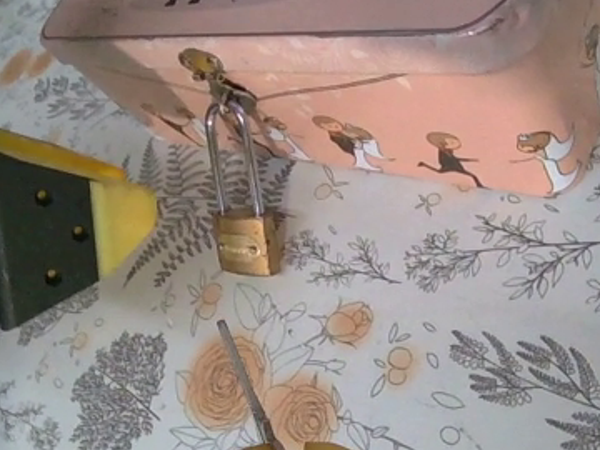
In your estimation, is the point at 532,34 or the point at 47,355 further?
the point at 47,355

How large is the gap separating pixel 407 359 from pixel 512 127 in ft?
0.279

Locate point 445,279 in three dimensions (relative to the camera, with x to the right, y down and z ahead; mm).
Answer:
(52, 19, 234)

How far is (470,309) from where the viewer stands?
223mm

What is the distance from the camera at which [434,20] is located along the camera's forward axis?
17.7cm

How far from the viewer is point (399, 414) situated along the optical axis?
21.8cm

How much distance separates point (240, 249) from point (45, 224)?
0.085 metres

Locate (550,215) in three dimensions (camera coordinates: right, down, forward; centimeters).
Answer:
(8.6, -0.3, 22.5)

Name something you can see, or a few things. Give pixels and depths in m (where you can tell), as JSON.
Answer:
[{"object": "padlock", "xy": [247, 242], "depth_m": 0.271}, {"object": "key", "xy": [264, 429]}]

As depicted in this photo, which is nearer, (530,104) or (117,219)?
(530,104)

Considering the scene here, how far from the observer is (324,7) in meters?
0.205

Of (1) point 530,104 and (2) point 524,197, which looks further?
(2) point 524,197

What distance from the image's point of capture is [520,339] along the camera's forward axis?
0.209 meters

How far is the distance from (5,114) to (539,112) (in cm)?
42.6

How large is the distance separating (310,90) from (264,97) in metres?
0.027

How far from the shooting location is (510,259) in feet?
0.738

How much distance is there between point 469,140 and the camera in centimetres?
21.3

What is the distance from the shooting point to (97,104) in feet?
1.403
